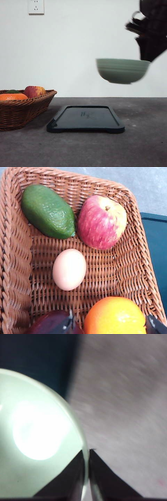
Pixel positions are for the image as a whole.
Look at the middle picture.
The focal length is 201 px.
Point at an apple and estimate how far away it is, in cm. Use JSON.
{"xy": [101, 221], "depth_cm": 26.9}
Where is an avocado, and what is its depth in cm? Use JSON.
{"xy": [48, 211], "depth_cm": 26.4}
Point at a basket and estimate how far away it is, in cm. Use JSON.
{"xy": [11, 273], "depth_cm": 21.9}
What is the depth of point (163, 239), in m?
0.41
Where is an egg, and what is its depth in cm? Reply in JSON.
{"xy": [70, 269], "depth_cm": 25.5}
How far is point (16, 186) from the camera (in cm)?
27.1
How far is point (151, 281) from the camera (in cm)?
28.1
